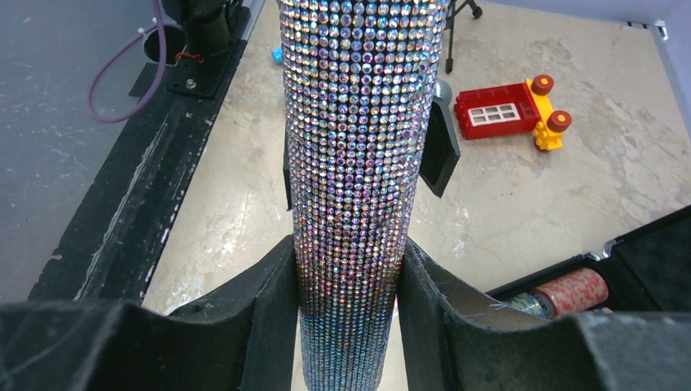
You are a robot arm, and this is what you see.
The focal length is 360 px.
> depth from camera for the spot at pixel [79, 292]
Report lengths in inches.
14.7 in
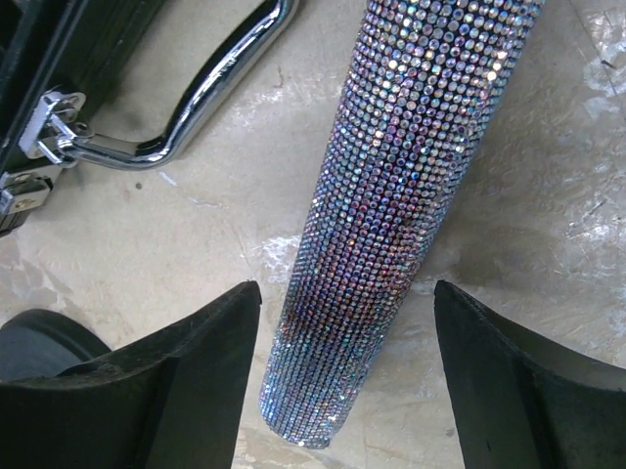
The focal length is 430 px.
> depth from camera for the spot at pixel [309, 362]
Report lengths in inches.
5.6 in
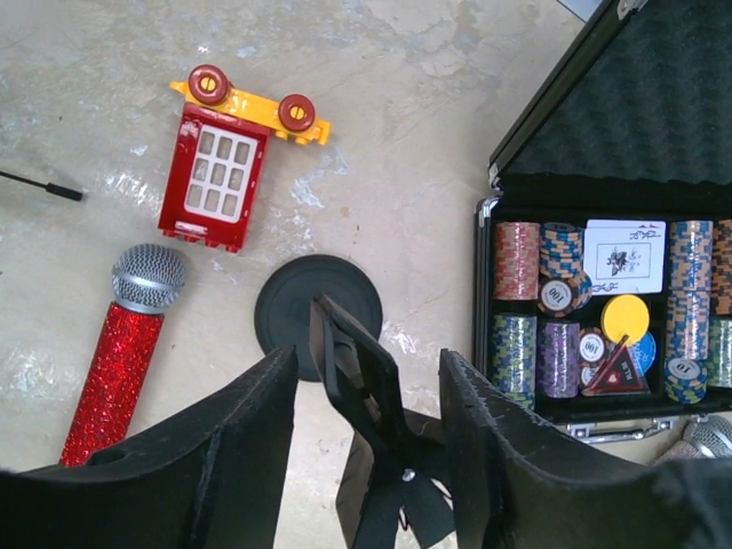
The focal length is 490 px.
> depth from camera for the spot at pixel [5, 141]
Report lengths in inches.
15.2 in
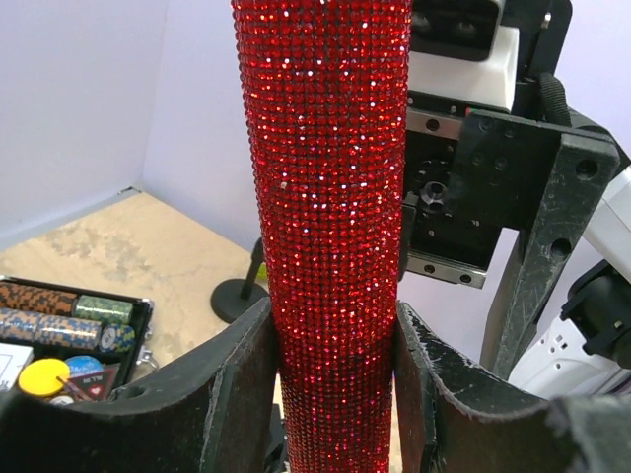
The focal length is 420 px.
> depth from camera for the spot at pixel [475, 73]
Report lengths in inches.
6.5 in
